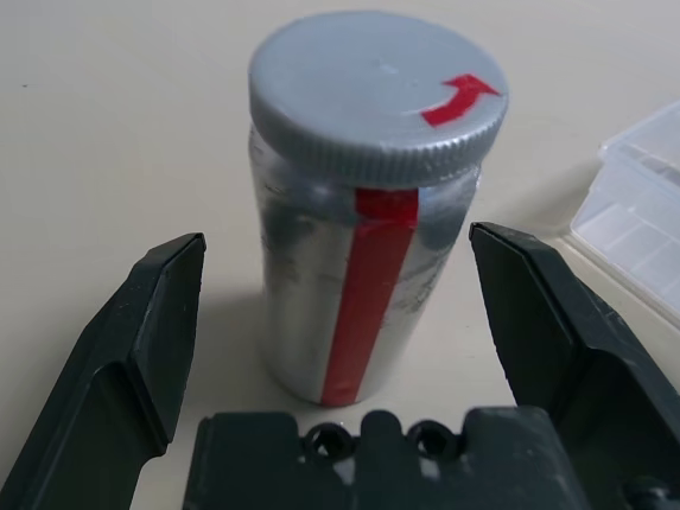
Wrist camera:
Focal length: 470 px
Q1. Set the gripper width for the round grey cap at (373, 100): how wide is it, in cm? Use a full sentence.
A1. A gripper closing on the round grey cap at (373, 100) needs an opening of about 4 cm.

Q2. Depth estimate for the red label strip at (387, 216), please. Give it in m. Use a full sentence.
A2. The depth of the red label strip at (387, 216) is 0.08 m.

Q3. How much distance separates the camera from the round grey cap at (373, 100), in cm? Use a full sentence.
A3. Looking through the camera, the round grey cap at (373, 100) is about 8 cm away.

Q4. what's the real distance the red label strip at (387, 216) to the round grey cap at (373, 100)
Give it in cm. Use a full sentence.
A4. The distance from the red label strip at (387, 216) to the round grey cap at (373, 100) is 2 cm.

